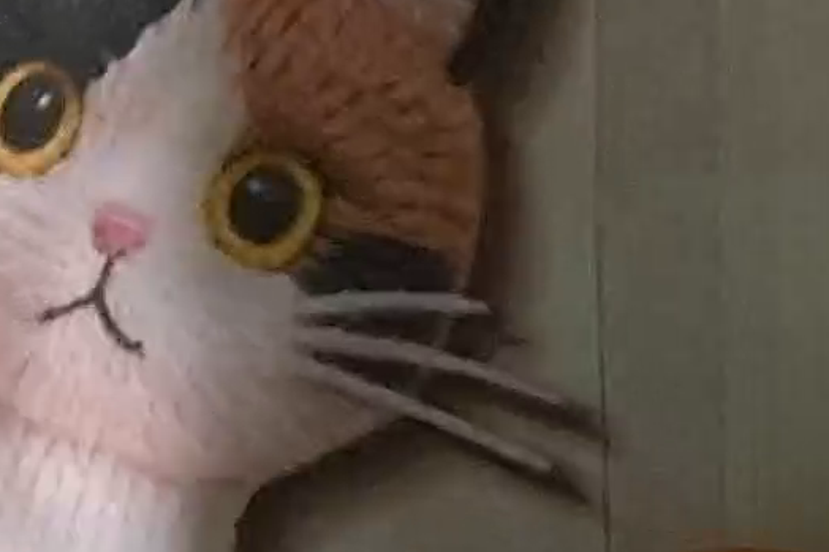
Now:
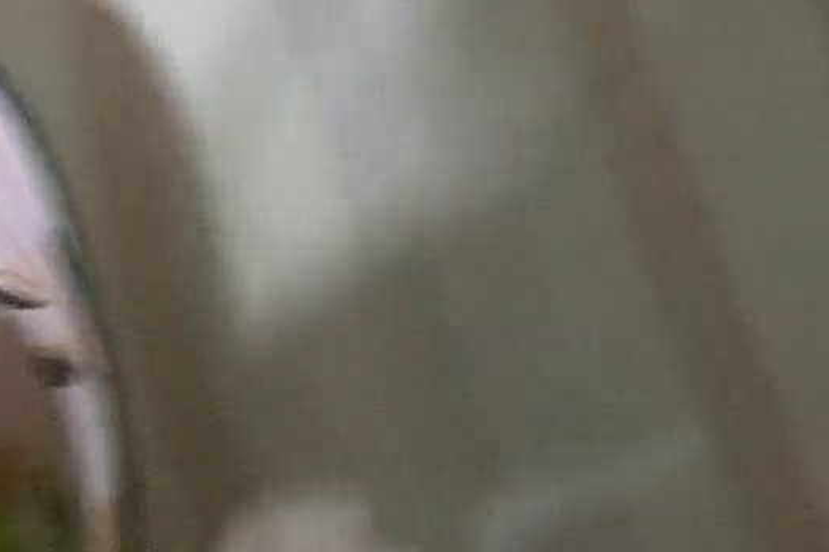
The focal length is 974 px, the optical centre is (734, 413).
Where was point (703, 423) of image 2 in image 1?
out of view
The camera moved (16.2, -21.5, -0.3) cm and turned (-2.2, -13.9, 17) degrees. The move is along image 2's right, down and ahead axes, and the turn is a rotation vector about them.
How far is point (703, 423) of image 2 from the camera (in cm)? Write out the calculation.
In image 1: out of view, so can't triangulate
Depth ≈ 14.5 cm
